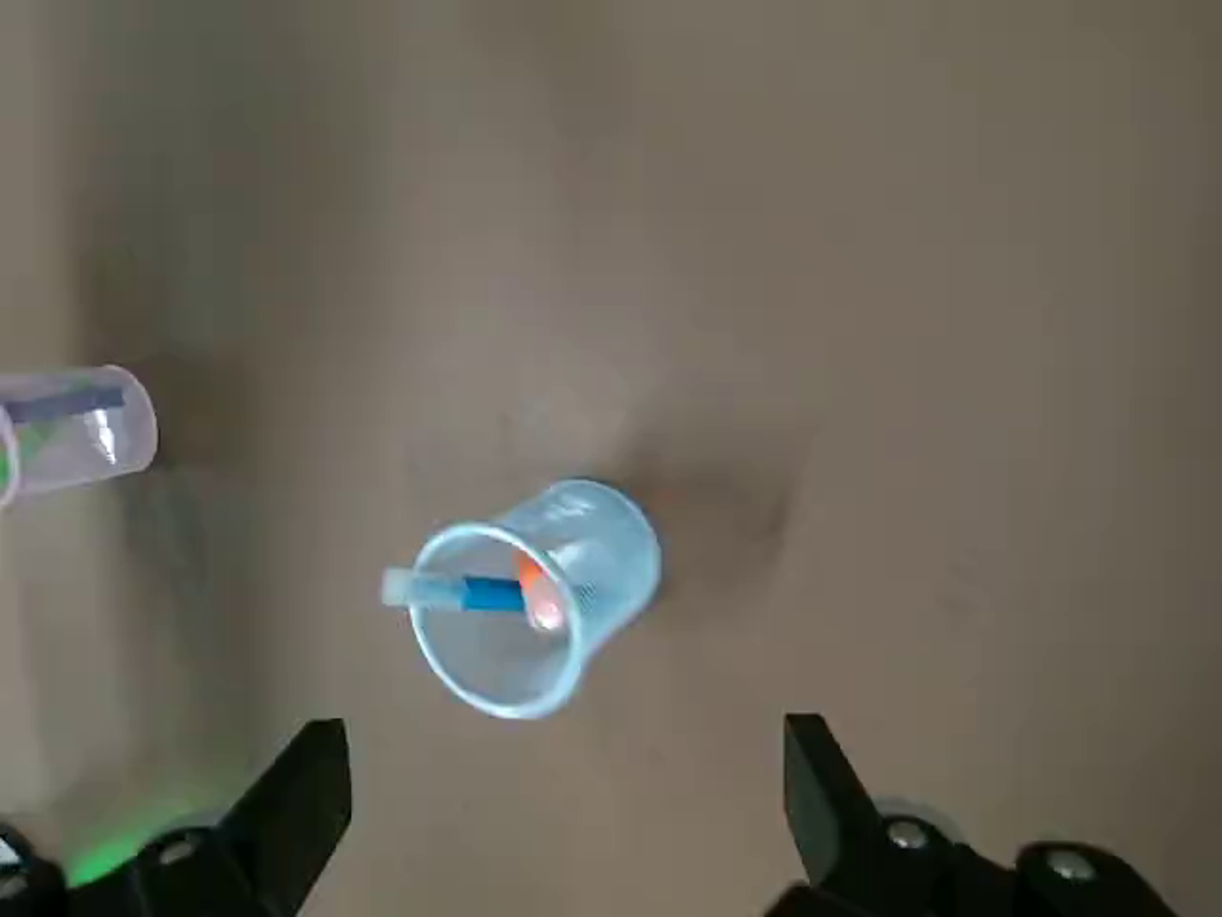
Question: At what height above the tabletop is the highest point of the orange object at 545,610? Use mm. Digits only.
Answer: 93

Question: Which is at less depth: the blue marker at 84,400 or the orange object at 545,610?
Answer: orange object

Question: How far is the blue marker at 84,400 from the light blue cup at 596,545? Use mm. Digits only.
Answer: 389

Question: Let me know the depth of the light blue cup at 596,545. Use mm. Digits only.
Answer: 338

